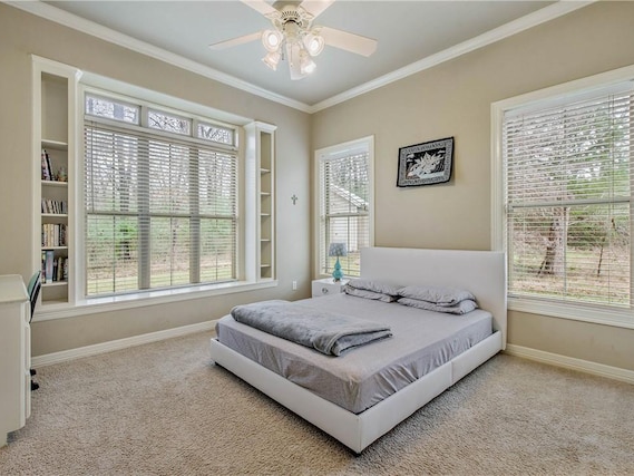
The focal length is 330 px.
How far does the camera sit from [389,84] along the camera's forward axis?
13.3 feet

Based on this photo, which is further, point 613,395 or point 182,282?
point 182,282

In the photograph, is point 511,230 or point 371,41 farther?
point 511,230

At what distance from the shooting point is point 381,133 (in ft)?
13.6

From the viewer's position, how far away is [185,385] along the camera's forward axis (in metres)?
2.45

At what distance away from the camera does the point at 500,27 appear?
3085 mm

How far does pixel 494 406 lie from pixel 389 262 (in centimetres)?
185

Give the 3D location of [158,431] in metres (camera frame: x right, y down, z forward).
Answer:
(-0.93, 1.14, 1.88)

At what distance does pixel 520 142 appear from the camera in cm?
312

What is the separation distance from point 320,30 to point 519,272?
2739 mm

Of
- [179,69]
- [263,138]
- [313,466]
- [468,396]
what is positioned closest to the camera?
[313,466]

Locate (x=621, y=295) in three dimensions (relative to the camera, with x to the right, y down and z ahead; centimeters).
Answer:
(240, 46, 264)

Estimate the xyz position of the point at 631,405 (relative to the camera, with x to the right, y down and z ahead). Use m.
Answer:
(2.09, 1.11, 2.23)

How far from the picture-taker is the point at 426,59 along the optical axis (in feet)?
11.9

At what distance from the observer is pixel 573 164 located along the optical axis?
2839 mm

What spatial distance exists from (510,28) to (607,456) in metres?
3.34

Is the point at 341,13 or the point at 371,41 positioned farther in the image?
the point at 341,13

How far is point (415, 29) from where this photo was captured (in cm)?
311

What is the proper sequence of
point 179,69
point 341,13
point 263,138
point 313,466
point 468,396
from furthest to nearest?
point 263,138, point 179,69, point 341,13, point 468,396, point 313,466

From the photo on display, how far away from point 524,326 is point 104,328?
3995mm

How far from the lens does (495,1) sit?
109 inches

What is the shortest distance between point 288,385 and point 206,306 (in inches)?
87.0

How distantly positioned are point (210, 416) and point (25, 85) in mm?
3039
